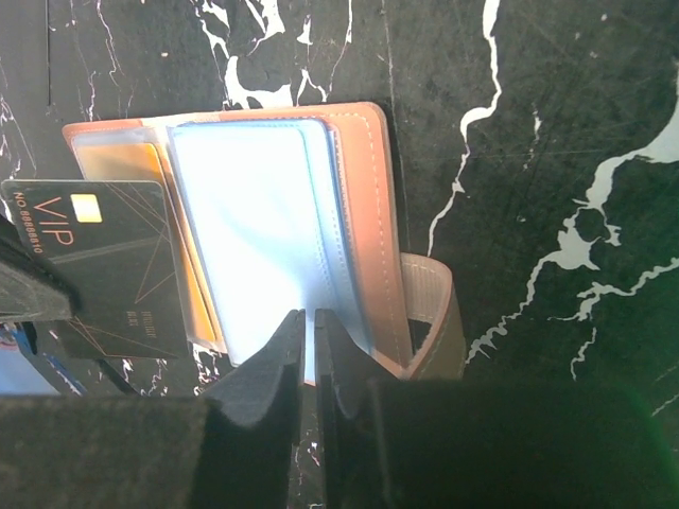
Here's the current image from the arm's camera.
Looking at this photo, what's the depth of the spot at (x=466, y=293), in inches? 4.9 inches
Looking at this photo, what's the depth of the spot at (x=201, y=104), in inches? 5.9 inches
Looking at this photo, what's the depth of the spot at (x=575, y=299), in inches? 4.2 inches
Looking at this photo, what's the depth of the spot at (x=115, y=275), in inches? 6.8 inches
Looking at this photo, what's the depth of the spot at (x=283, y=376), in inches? 3.4 inches
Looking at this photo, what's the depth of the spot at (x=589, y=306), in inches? 4.2 inches
